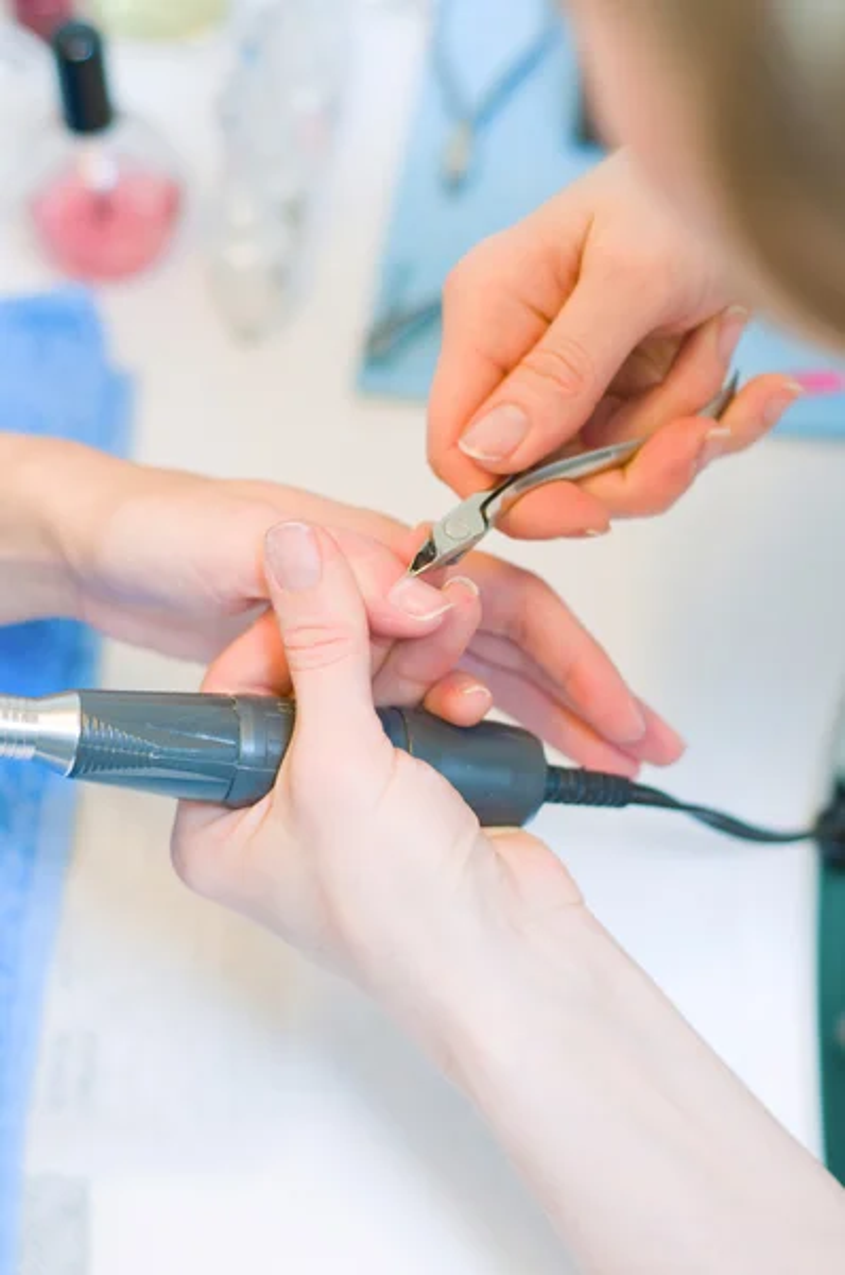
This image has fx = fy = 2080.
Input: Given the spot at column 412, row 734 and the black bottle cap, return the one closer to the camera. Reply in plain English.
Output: Of the two, the spot at column 412, row 734 and the black bottle cap, the one nearest the camera is the spot at column 412, row 734.
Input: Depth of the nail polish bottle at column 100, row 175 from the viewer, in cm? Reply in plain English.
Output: The distance between the lens and the nail polish bottle at column 100, row 175 is 63.3 centimetres.
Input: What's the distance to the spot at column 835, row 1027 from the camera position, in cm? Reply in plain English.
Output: Relative to the camera, the spot at column 835, row 1027 sits at a depth of 61.2 centimetres.
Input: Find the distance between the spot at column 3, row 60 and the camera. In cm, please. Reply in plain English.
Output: The depth of the spot at column 3, row 60 is 67.4 centimetres.
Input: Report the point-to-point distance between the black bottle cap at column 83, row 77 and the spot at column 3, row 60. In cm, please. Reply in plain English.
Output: The black bottle cap at column 83, row 77 and the spot at column 3, row 60 sit about 10.4 centimetres from each other.
